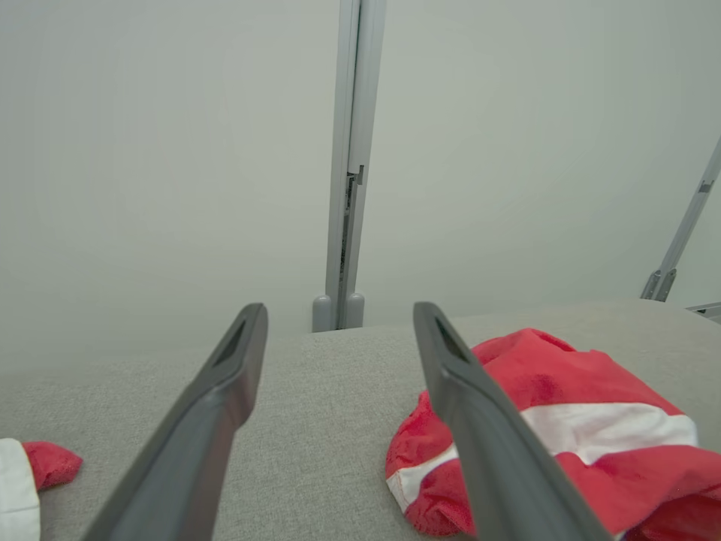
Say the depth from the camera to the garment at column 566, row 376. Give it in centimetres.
21.0 cm.
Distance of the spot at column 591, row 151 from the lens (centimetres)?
79.2 cm.
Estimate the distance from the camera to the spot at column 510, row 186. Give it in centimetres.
76.6 cm.
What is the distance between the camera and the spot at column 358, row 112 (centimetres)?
60.9 cm.
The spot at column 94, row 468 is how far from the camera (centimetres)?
23.8 cm.
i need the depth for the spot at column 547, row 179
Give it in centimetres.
78.7 cm.
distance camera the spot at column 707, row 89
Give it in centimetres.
82.1 cm.
